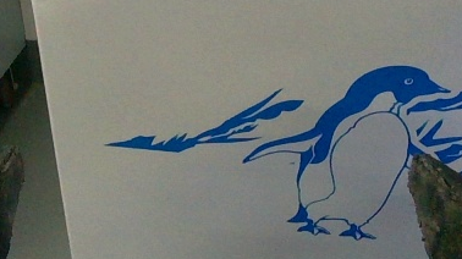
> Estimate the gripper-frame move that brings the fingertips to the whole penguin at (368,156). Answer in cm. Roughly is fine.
Right by 10cm, down by 11cm, forward by 14cm
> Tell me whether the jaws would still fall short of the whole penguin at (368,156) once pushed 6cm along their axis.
Yes
